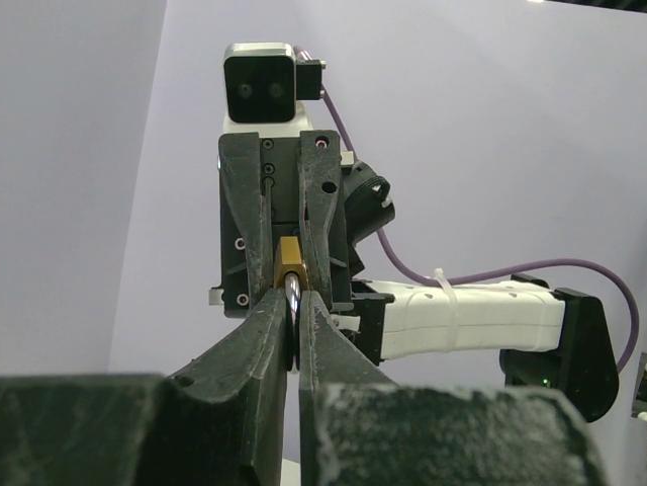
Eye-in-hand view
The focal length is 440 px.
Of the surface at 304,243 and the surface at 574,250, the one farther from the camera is the surface at 574,250.
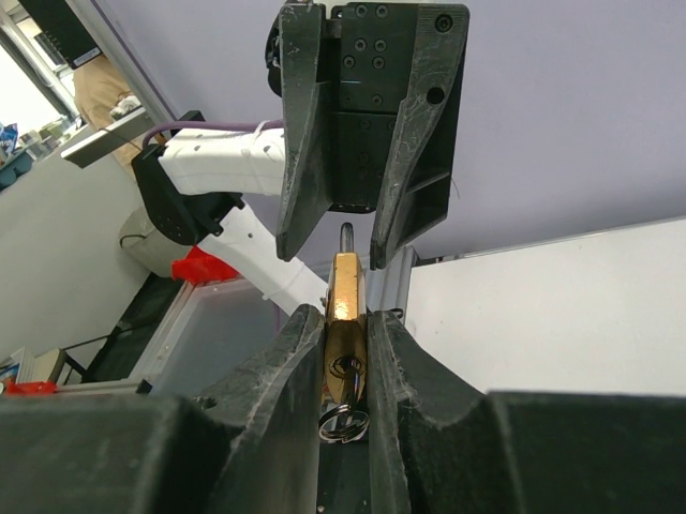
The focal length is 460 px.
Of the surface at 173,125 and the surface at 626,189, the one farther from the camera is the surface at 626,189.
